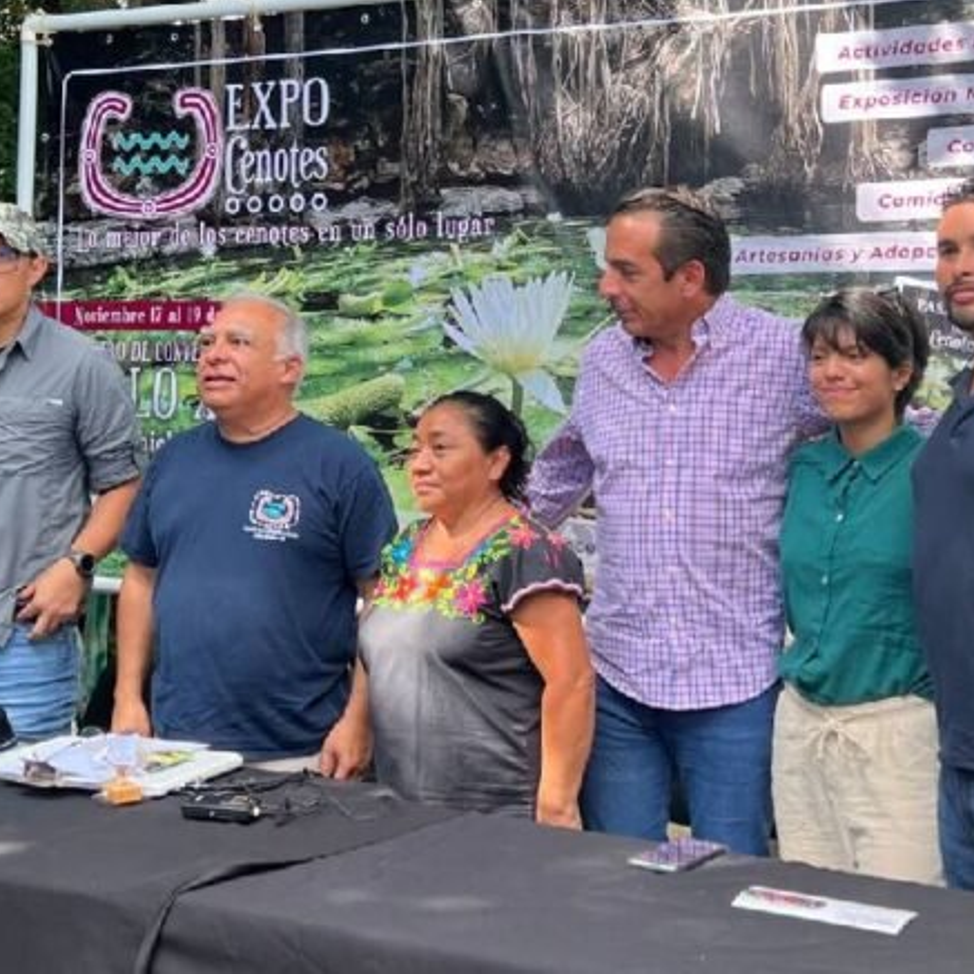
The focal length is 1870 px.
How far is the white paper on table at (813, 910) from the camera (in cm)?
206.8
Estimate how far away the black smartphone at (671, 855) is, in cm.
228.3
